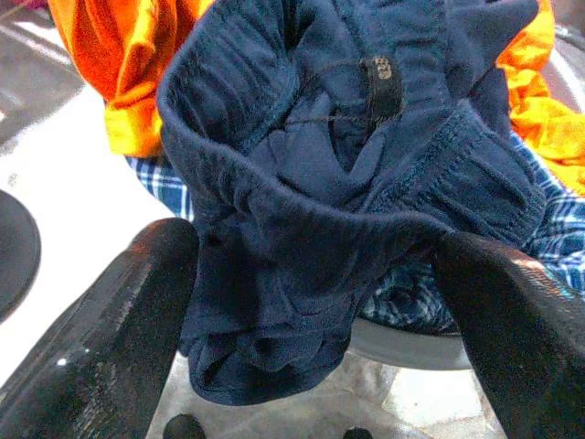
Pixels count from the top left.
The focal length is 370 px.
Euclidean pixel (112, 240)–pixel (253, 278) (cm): 71.7
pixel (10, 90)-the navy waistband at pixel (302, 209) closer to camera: navy waistband at pixel (302, 209)
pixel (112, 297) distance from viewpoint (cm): 6.3
